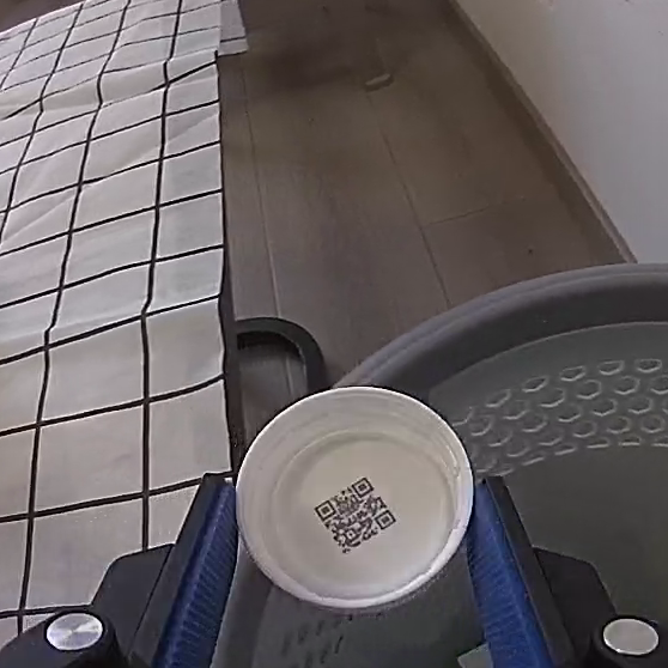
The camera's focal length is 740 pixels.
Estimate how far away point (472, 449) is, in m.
0.268
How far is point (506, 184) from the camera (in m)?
0.955
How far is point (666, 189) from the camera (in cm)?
63.8
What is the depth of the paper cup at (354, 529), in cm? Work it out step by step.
Real span ≈ 4.1 cm
Edges: (354, 387), (354, 611)
Apparent span = 611 - 387 = 224 px
Depth = focal length * real span / apparent span = 740 * 4.1 / 224 = 13.5 cm
